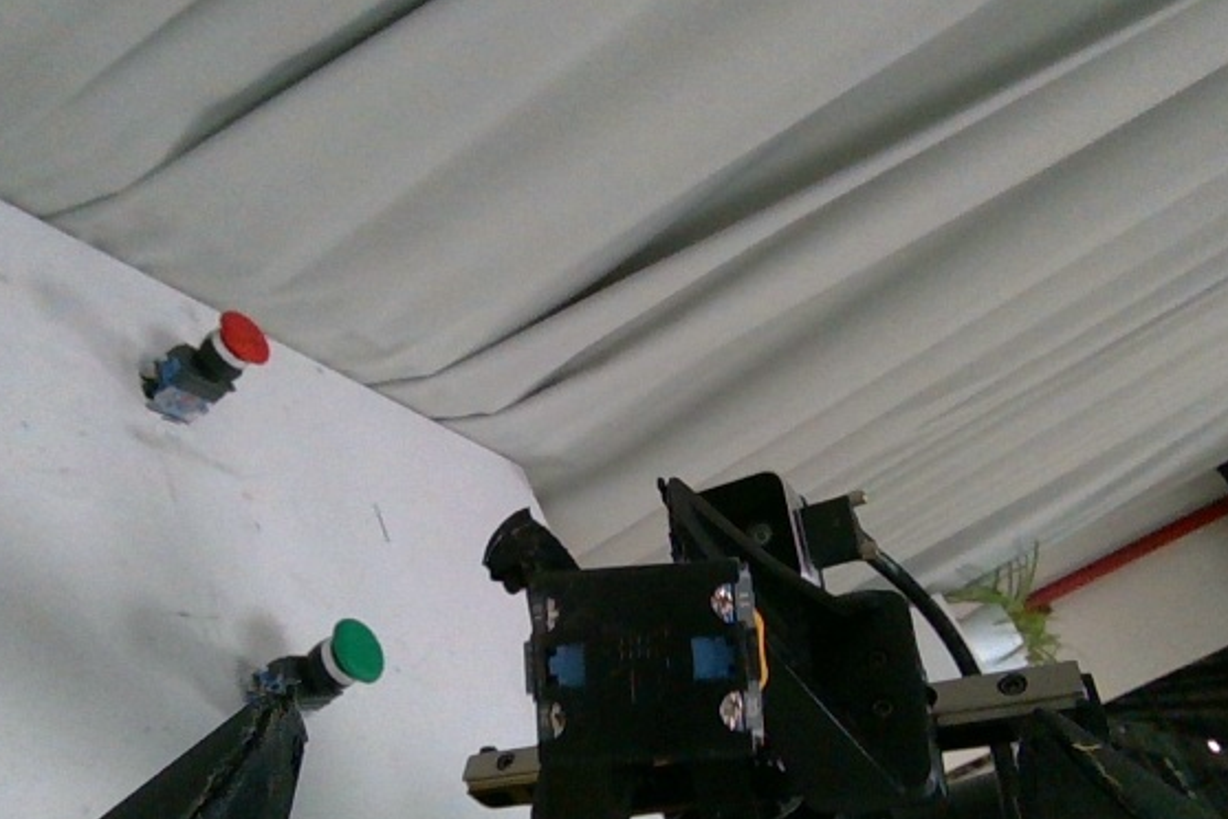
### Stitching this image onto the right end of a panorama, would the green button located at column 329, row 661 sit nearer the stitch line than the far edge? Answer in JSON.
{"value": "yes"}

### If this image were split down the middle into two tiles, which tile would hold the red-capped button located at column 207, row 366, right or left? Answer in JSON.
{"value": "left"}

